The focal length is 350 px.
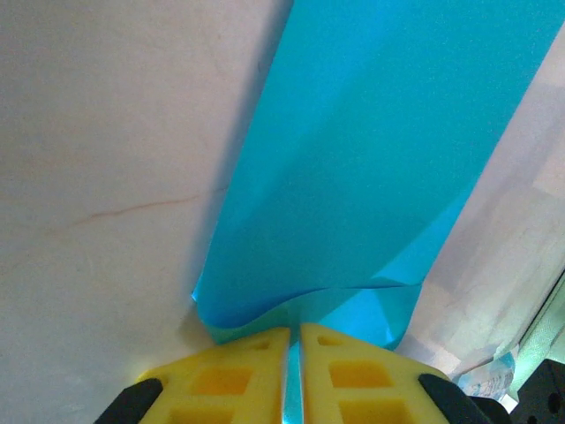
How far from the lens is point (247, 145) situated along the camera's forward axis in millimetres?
61

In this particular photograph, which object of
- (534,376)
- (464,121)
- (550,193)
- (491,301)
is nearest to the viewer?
(464,121)

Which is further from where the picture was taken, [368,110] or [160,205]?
[368,110]

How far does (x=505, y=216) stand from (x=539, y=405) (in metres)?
0.083

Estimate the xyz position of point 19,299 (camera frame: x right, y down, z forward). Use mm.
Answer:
(-37, 12, 48)

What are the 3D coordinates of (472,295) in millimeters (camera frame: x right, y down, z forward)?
(107, 47, 193)

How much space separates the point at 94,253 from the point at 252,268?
0.032 meters

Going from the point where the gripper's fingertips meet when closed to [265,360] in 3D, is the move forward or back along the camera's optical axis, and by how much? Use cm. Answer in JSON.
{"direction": "back", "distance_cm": 2.4}

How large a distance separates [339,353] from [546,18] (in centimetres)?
11.8

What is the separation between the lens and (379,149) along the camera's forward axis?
0.084 meters

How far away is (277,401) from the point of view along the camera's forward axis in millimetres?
58

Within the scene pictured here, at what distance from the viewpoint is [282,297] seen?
0.085m

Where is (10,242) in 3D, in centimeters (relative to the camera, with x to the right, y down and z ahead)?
(-3.5, 0.4, 4.4)

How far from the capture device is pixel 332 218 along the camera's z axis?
0.277 ft

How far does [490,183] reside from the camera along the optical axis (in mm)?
139

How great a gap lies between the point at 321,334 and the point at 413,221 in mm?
50

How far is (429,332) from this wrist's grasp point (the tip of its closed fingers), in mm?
110

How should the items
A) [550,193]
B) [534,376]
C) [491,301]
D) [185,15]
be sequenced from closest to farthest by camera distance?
[185,15] → [534,376] → [550,193] → [491,301]

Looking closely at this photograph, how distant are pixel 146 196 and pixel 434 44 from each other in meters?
0.072

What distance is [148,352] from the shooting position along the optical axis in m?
0.066

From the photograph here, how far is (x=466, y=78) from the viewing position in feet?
0.308

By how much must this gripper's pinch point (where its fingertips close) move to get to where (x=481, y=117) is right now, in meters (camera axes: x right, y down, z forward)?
(0.061, -0.064, 0.015)

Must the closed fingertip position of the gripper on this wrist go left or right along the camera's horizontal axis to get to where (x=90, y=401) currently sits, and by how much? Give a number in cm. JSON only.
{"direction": "left", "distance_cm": 3.7}

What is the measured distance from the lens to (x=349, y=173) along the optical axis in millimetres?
81

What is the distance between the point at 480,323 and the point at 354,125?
0.223 m

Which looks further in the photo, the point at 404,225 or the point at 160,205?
the point at 404,225
